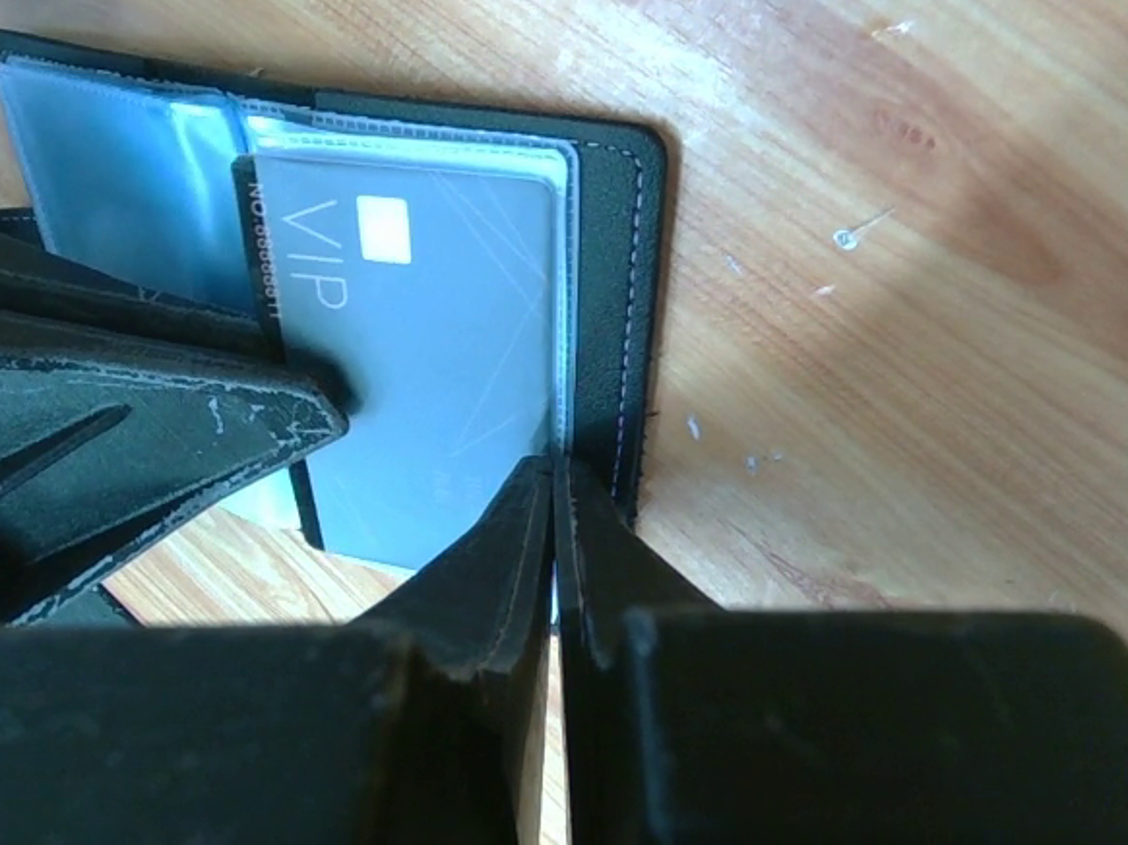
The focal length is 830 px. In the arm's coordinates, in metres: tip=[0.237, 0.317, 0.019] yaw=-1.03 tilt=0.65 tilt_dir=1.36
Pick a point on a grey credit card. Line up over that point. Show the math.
Grey credit card: pixel (404, 239)
Where the gripper would land: (546, 455)
Offset right in the picture ≈ -0.019 m
Offset up in the picture ≈ 0.043 m
Picture right, in the arm's axes = (cos(yaw), sin(yaw)) = (cos(-1.03), sin(-1.03)) = (0.515, -0.857)
Picture up, in the arm's axes = (-sin(yaw), cos(yaw)) = (0.857, 0.515)
Move = offset right · picture right + offset up · picture up = -0.019 · (0.515, -0.857) + 0.043 · (0.857, 0.515) = (0.027, 0.038) m
Target = tip + move = (0.237, 0.317) + (0.027, 0.038) = (0.264, 0.355) m
Distance to move = √(0.027² + 0.038²) = 0.047 m
Lined up before moving (within 0.02 m)? 0.047 ≥ 0.02, so no
